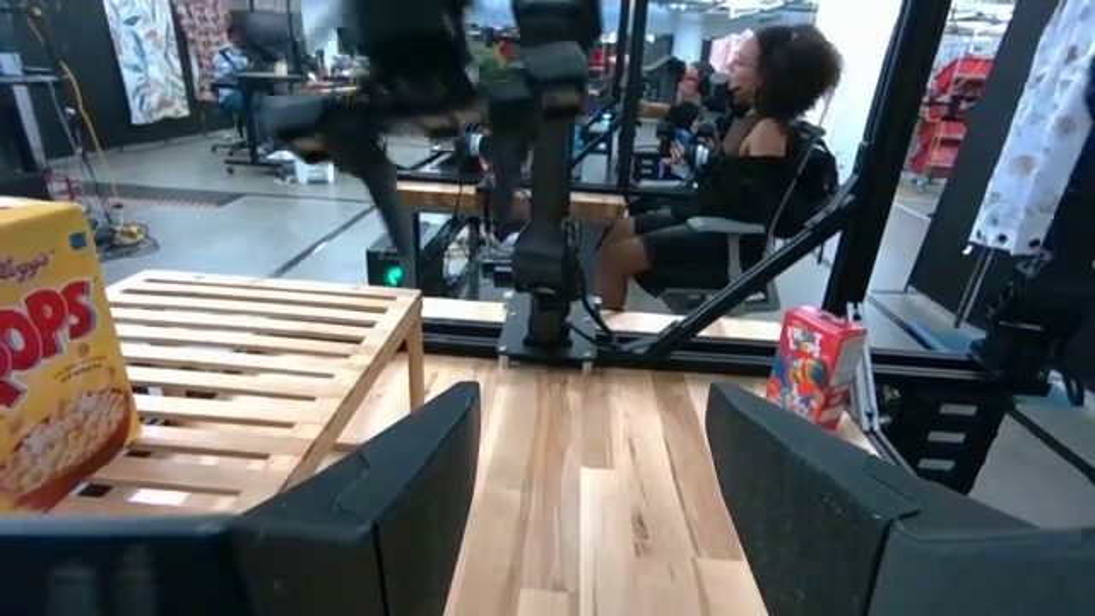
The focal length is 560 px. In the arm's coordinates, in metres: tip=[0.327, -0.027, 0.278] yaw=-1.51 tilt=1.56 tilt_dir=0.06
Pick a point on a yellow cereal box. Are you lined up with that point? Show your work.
Yellow cereal box: pixel (71, 425)
Where the gripper would land, going straight down: below the image
Offset right in the image ≈ -0.221 m
Offset up in the image ≈ 0.114 m
Image right, in the arm's axes = (cos(yaw), sin(yaw)) = (cos(-1.51), sin(-1.51)) = (0.061, -0.998)
Image up, in the arm's axes = (-sin(yaw), cos(yaw)) = (0.998, 0.061)
Move = offset right × image right + offset up × image up = -0.221 × (0.061, -0.998) + 0.114 × (0.998, 0.061) = (0.100, 0.228) m
Goal = tip + move = (0.327, -0.027) + (0.100, 0.228) = (0.427, 0.201) m
Length of the move = √(0.100² + 0.228²) = 0.249 m
Lined up (within 0.02 m)? 0.249 ≥ 0.02, so no
